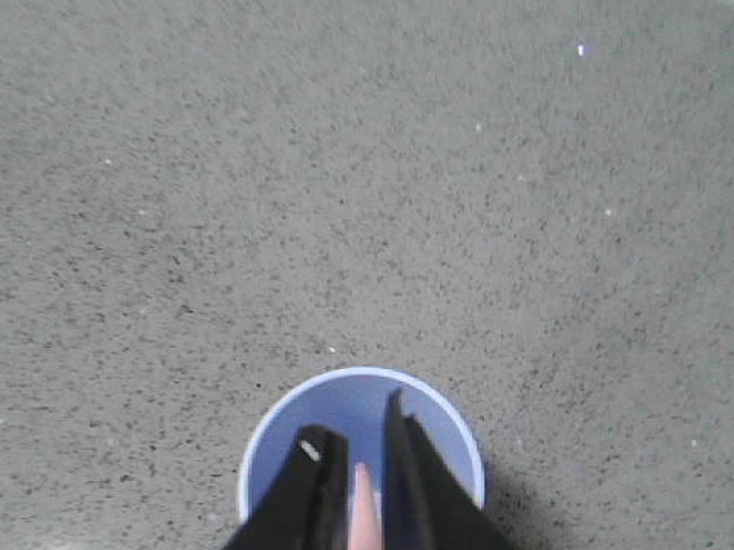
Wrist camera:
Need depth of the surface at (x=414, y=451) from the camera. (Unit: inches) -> 4.0 in.
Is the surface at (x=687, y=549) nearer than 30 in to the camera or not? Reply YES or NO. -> YES.
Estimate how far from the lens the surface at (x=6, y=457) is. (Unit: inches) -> 14.2 in.
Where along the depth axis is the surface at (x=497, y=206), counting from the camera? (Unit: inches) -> 17.1 in.
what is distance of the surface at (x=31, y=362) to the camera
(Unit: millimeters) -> 388 mm.
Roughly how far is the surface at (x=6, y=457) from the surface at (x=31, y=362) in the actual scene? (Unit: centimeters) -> 5.0 cm.
